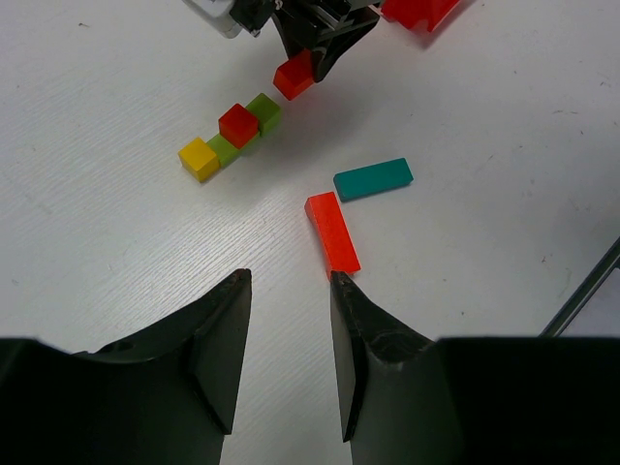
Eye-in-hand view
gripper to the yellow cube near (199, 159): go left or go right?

Left.

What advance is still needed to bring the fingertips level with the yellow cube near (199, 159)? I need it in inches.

7.1 in.

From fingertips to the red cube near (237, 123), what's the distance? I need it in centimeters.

22.5 cm.

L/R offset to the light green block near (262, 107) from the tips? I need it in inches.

Left by 1.4 in.

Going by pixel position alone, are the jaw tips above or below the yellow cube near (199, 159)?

Below.

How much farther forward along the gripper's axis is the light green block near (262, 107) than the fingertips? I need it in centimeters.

23.7 cm.

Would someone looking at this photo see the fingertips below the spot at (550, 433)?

No.

